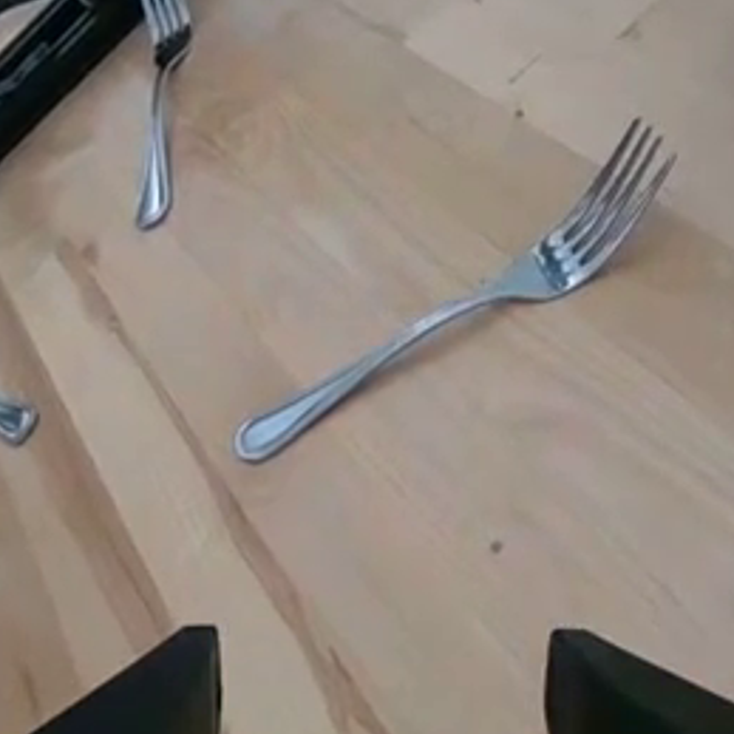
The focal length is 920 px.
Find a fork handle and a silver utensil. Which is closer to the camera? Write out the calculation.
Fork handle: pixel (270, 432), depth ≈ 36.6 cm
Silver utensil: pixel (565, 262), depth ≈ 32.4 cm
Comparison: 32.4 < 36.6
Closer: silver utensil
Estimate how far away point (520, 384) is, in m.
0.319
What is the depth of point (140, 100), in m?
0.533
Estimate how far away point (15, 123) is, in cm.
57.8
